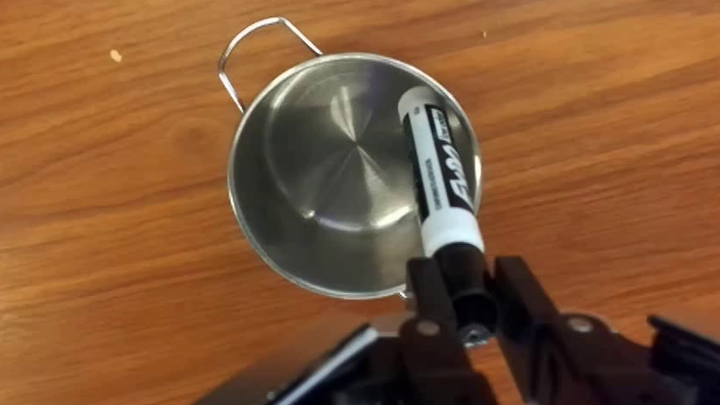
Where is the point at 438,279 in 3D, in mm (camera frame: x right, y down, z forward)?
(19, 18, 150)

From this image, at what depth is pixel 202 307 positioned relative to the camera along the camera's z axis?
0.34m

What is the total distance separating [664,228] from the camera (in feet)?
1.04

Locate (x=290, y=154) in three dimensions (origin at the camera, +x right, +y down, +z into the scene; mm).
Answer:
(-33, -22, 298)

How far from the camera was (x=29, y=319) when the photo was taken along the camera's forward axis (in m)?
0.34

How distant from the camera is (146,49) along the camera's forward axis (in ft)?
0.97

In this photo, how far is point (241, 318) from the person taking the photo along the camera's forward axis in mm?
339

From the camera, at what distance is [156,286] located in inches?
13.19

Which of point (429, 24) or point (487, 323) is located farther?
point (429, 24)

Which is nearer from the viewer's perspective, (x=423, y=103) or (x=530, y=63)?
(x=423, y=103)

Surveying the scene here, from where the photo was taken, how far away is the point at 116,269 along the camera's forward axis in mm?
333

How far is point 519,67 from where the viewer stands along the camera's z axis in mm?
294

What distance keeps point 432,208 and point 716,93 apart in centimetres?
19.0

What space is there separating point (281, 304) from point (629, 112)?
0.20 metres

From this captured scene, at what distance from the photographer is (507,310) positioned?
0.481 feet

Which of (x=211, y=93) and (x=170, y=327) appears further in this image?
(x=170, y=327)

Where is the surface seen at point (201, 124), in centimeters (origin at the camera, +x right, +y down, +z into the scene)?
(-7.6, -3.7, 30.7)

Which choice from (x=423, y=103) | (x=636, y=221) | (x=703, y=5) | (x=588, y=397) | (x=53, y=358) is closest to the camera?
(x=588, y=397)

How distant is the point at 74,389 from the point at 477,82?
0.908 feet

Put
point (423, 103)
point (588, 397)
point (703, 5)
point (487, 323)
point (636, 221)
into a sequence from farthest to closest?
point (636, 221) → point (703, 5) → point (423, 103) → point (487, 323) → point (588, 397)

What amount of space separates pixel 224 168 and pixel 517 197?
0.477 ft

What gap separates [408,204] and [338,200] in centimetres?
3.4

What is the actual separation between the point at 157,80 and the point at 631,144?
22.7cm
